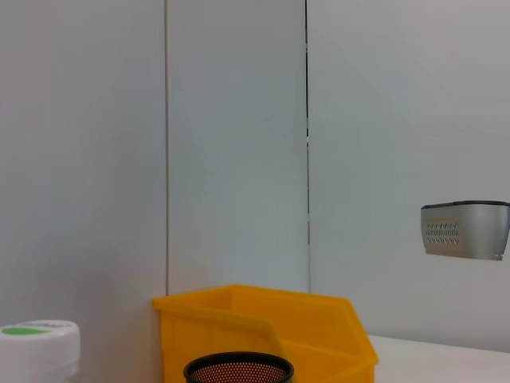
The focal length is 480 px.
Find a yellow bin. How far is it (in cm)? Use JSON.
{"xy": [312, 330], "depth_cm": 57.6}
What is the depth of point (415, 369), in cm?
68.7
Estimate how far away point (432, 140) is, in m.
0.836
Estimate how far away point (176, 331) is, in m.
0.544
